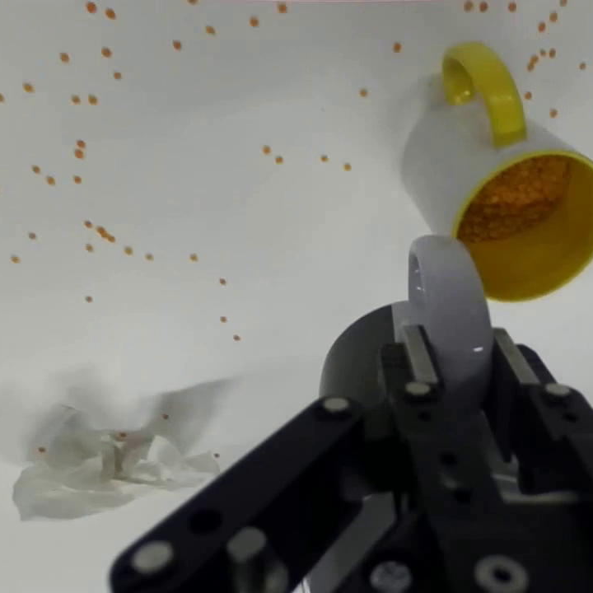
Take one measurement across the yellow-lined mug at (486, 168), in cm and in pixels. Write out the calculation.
Physical size ≈ 12.1 cm
Edges: (431, 109), (580, 271)
Size in pixels = √((580 - 431)² + (271 - 109)²) = 220 px
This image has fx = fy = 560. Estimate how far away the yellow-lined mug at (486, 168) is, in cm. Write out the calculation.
Depth = focal length × physical size / size in pixels = 560 × 12.1 / 220 = 30.8 cm
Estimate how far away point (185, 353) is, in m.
0.397
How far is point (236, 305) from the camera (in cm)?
38.2
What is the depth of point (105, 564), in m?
0.517
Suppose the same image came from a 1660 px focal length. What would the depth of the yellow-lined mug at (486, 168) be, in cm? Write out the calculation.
Depth = focal length × physical size / size in pixels = 1660 × 12.1 / 220 = 91.3 cm
